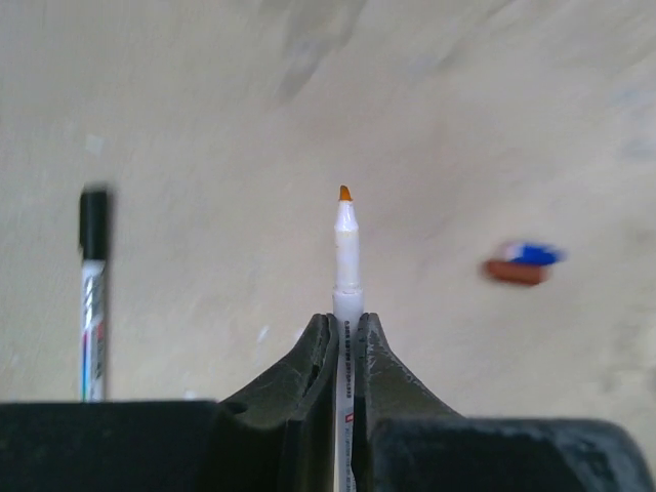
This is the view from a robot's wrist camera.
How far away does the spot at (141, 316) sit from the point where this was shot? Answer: 25.5 centimeters
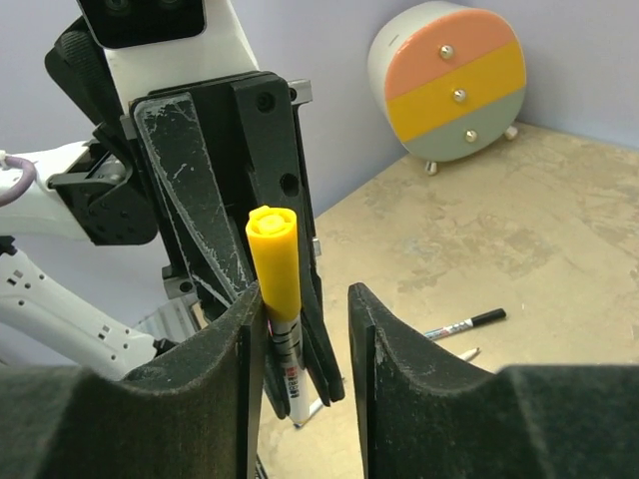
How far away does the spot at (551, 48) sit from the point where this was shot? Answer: 70.5 centimeters
